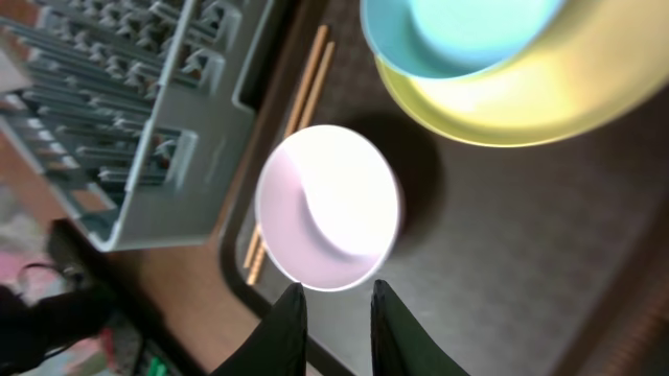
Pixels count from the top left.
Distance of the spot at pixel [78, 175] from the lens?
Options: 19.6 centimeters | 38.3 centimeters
38.3 centimeters
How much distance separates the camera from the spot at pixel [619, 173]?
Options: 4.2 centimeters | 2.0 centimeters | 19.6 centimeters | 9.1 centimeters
19.6 centimeters
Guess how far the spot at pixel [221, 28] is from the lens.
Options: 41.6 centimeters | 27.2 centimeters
27.2 centimeters
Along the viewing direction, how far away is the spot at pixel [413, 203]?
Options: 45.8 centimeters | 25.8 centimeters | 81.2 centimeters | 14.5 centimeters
25.8 centimeters
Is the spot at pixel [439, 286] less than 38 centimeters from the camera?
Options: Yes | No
Yes
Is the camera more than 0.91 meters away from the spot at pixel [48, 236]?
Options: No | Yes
No
